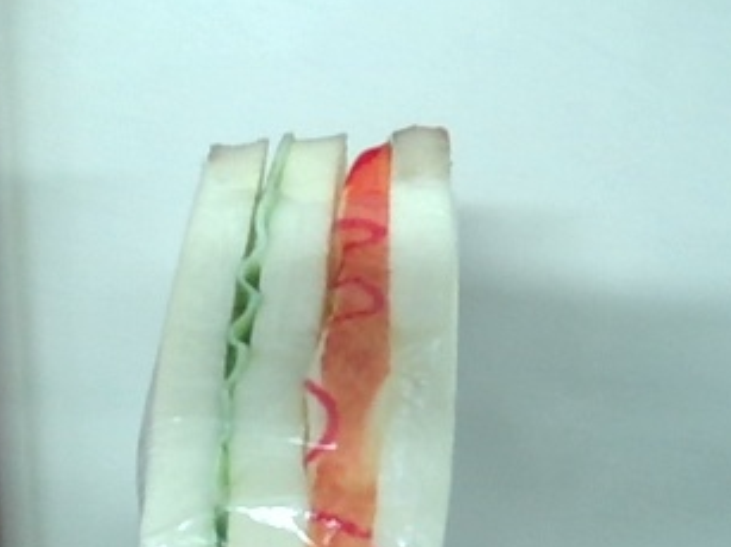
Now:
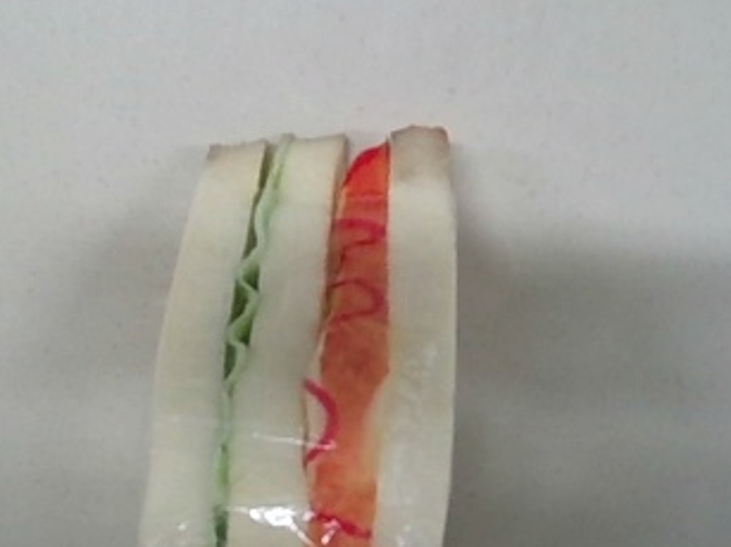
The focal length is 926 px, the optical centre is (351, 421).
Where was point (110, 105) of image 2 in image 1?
[488, 135]
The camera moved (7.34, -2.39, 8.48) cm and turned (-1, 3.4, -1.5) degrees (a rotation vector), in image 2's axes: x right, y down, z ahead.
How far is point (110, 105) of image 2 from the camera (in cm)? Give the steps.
Match in image 1: (488, 135)
Lens distortion: small
Without the rotation = (488, 135) rotated by (1, -3.4, 1.5) degrees = (440, 122)
Disparity in x = 440 - 110 = 330 px
Pixels from centre = 440 - 351 = 89 px
Depth = (focal length · move right - pixels from centre · move ahead) / disparity = (926 · 7.34 - 89 · 8.48) / 330 = (6796.84 - 754.72) / 330 = 6042.12 / 330 = 18.3 cm
